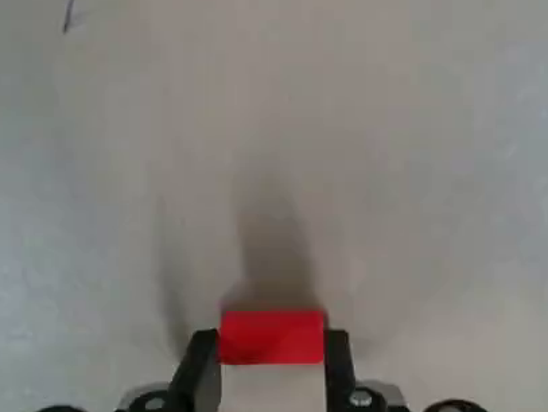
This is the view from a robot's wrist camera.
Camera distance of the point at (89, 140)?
0.155 metres

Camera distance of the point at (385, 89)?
0.146 metres

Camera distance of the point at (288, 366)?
0.170 metres

